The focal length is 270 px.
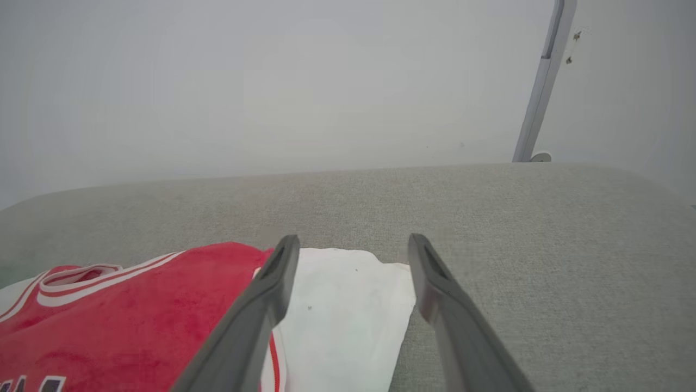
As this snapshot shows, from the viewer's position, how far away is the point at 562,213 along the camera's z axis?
27.7 centimetres

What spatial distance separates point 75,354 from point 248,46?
1.480 ft

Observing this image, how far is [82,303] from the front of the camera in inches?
6.85

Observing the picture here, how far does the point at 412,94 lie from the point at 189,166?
489 millimetres

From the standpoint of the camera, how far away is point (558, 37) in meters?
0.450

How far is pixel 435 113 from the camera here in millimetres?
494

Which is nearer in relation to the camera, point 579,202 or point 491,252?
point 491,252

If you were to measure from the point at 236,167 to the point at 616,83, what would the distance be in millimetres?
773

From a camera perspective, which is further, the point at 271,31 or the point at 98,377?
the point at 271,31

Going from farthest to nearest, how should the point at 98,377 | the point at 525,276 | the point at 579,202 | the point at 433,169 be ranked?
the point at 433,169
the point at 579,202
the point at 525,276
the point at 98,377

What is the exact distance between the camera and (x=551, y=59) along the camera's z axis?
0.472m

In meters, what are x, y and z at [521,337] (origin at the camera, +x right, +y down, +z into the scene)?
(0.119, 0.098, 0.182)

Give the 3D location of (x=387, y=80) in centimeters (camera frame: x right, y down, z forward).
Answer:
(6.9, -19.7, 46.5)

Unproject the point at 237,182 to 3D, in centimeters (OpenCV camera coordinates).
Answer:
(-16.4, -1.9, 40.3)

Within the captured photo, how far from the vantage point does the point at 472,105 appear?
481mm

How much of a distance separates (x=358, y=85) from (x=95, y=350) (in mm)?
460

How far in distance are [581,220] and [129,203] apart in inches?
22.50

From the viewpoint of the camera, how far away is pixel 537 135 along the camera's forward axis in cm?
56.1

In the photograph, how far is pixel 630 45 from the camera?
451mm

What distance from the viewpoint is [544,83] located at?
495mm

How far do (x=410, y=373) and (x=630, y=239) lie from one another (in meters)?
0.246

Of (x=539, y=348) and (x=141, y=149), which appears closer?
(x=539, y=348)

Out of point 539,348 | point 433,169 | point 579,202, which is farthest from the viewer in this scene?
point 433,169
